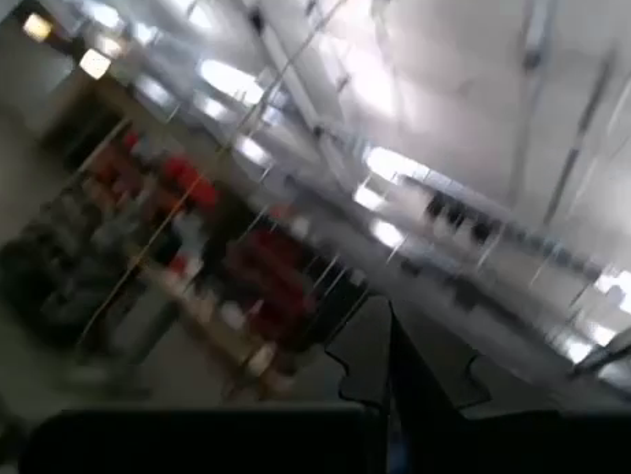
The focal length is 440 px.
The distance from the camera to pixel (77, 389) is 250.7 centimeters.
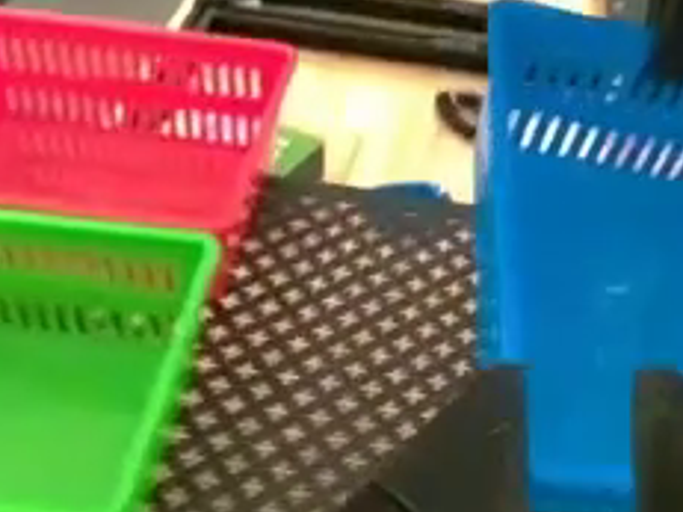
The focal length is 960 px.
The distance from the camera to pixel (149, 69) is 43.6 centimeters.
